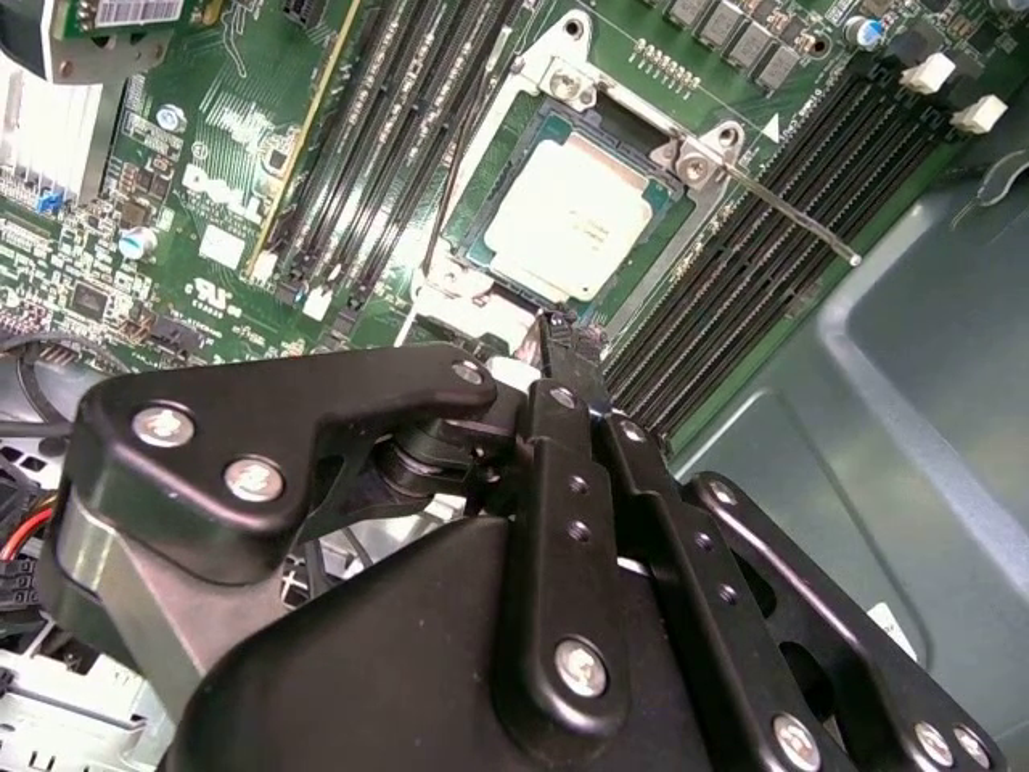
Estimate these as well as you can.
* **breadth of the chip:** 1.7 inches
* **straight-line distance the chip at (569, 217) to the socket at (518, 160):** 0.9 inches
